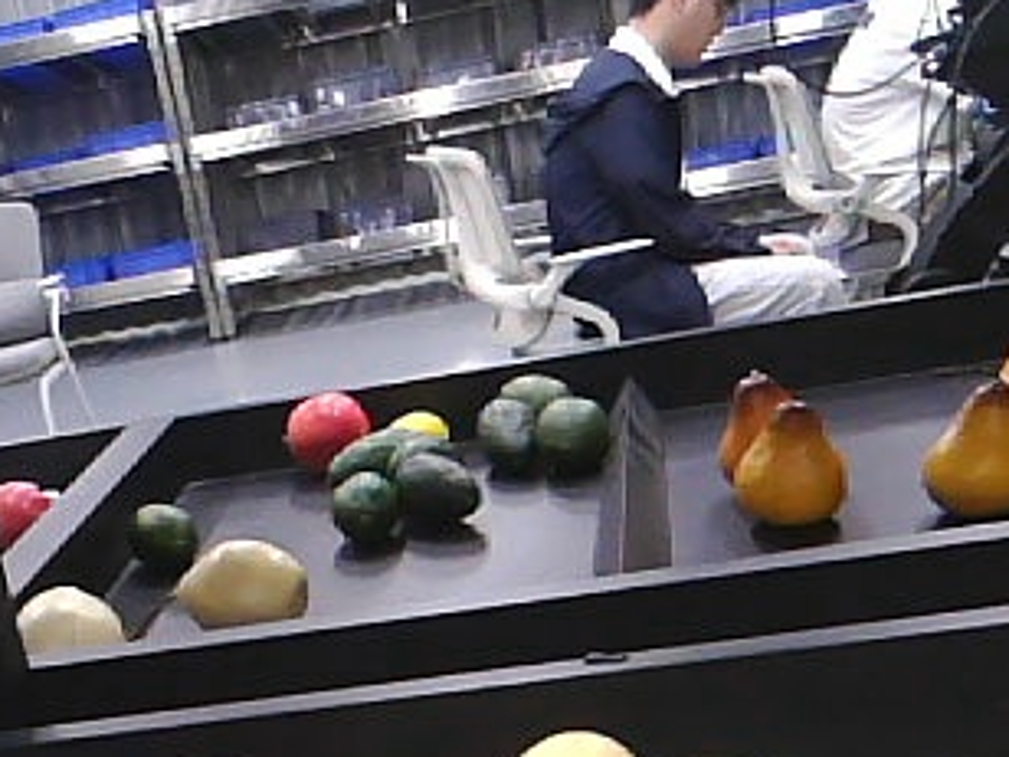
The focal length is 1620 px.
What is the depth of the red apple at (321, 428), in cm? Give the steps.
Physical size ≈ 7.8 cm
Edges: (292, 456), (352, 400)
Size in pixels = √((352 − 292)² + (456 − 400)²) = 82 px
Depth = focal length × physical size ÷ size in pixels = 1620 × 7.8 ÷ 82 = 154.1 cm
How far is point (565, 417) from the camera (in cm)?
139.2
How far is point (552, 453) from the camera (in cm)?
139.7
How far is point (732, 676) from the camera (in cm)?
78.3
